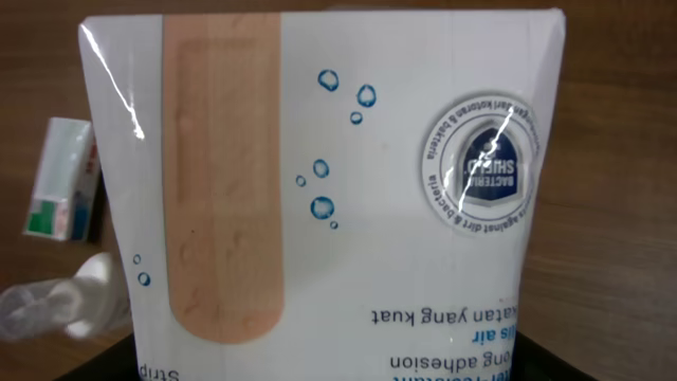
the spot at (619, 189) camera depth = 26.1 cm
depth reading for the spot at (70, 249) = 36.0 cm
camera-to-spot at (627, 96) distance = 26.7 cm
more remote of the spot at (615, 89) and the spot at (38, 238) = The spot at (38, 238)
camera-to-spot at (589, 170) distance = 26.7 cm
